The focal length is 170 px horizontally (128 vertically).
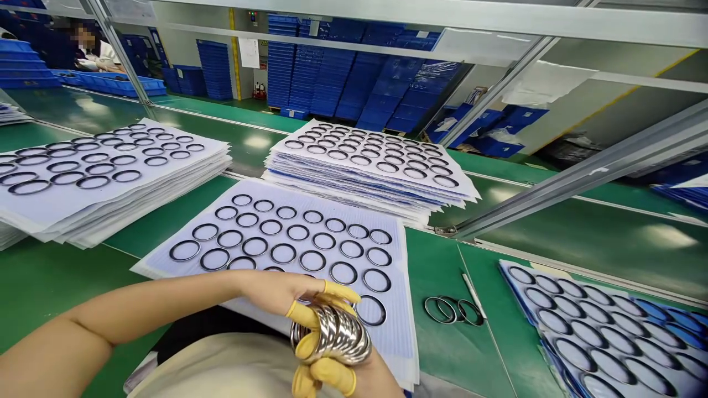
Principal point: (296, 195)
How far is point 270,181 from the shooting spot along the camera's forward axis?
1.797 ft

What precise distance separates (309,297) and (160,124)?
2.917ft

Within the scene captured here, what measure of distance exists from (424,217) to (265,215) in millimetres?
465

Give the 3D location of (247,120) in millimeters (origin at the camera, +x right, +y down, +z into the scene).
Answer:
(-375, -767, 1343)

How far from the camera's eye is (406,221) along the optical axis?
0.54 meters

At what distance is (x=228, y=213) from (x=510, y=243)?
3.244ft

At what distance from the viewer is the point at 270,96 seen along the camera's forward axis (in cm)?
338.7

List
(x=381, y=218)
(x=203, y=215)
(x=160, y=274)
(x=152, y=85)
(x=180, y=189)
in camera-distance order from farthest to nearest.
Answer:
1. (x=152, y=85)
2. (x=180, y=189)
3. (x=381, y=218)
4. (x=203, y=215)
5. (x=160, y=274)

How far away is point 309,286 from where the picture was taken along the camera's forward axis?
0.665ft

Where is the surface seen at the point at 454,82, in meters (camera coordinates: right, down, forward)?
(2.811, -2.645, 3.086)

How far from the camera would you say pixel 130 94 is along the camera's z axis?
1.30m

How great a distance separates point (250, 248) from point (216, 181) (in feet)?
1.42

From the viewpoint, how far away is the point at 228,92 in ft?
13.68

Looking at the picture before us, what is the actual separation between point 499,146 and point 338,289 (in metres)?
4.92

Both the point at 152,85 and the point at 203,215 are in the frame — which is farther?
the point at 152,85

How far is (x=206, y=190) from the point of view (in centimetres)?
64.2

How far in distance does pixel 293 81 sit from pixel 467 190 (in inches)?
170.07

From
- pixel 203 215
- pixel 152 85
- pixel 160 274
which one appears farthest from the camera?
pixel 152 85

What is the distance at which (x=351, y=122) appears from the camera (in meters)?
3.70

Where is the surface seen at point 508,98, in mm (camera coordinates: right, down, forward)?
(812, -493, 664)

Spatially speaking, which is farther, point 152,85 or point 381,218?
point 152,85

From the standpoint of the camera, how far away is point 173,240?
1.233 feet
